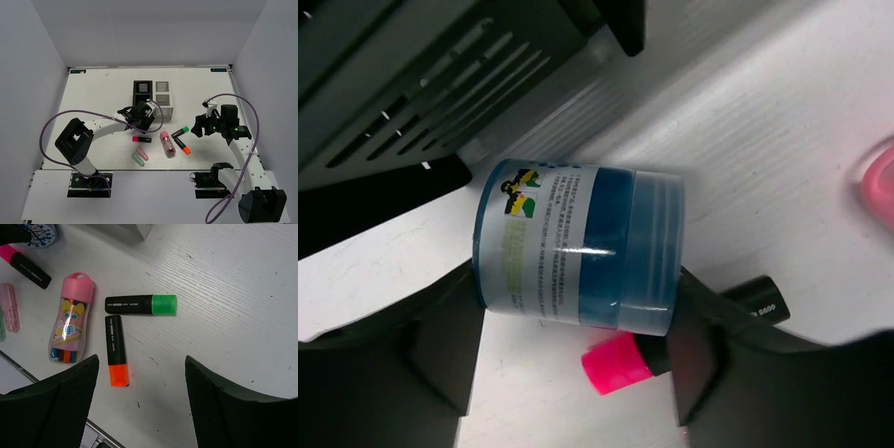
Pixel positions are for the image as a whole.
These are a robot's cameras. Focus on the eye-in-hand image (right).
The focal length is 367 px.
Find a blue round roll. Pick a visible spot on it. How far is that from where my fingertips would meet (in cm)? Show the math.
Where the fingertips would meet: at (575, 269), depth ≈ 14.9 cm
Blue round roll: at (582, 246), depth ≈ 11.8 cm
Ahead = object depth - fingertip depth = 11.8 - 14.9 = -3.1 cm
Right of the fingertips ≈ 0.3 cm
Down from the fingertips ≈ -1.1 cm
Straight-line distance = sqrt(ahead^2 + right^2 + down^2) = sqrt((-3.1)^2 + 0.3^2 + (-1.1)^2) = 3.3 cm
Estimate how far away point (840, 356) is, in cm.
4.2
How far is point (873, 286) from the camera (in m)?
0.172
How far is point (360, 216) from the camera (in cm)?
11.3
